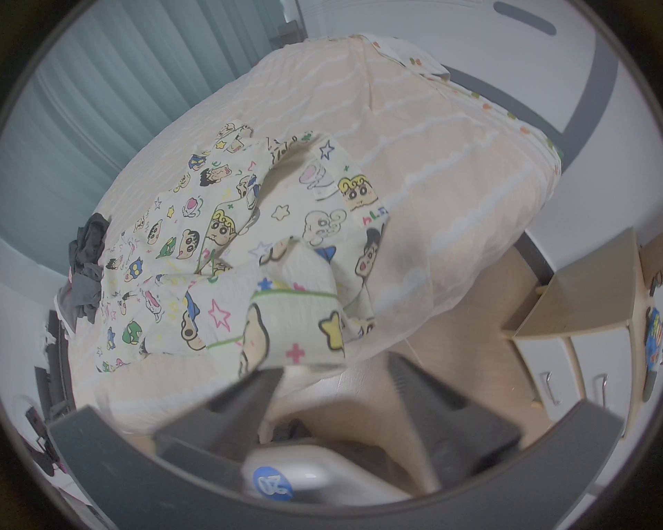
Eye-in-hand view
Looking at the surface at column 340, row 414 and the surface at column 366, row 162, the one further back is the surface at column 340, row 414.
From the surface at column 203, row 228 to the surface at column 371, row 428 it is 26.4 inches.
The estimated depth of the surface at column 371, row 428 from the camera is 17.0 inches.
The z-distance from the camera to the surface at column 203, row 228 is 8.5 inches.
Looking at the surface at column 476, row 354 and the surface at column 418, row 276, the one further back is the surface at column 476, row 354.
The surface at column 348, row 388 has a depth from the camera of 19.1 inches.
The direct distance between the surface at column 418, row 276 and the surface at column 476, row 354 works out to 22.2 inches.
